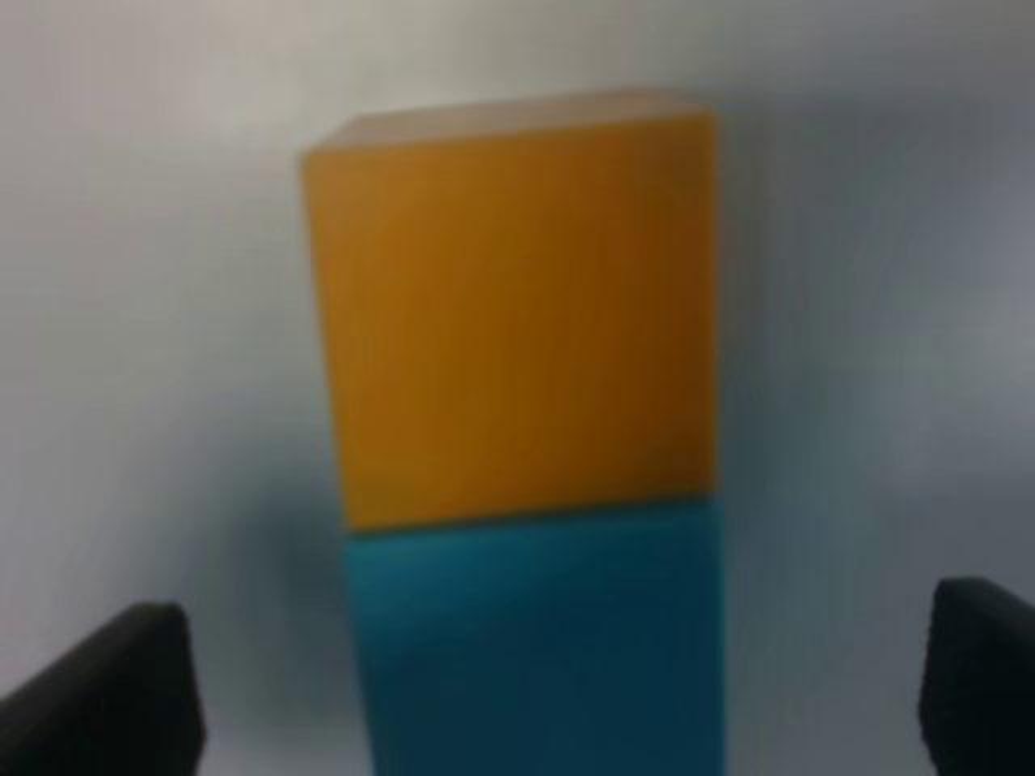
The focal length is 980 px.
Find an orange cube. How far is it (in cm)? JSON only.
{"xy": [510, 309], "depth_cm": 11.2}
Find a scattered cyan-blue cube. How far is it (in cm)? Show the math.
Pixel: (534, 639)
Endpoints: (354, 642), (721, 636)
Size in the image = sqrt((721 - 354)^2 + (642 - 636)^2) = 367 px
Physical size ≈ 4.5 cm
Distance from the camera = focal length * physical size / size in the image = 980 * 4.5 / 367 = 12.0 cm
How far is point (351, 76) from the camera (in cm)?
14.9
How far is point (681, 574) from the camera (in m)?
0.120
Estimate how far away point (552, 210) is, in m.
0.109
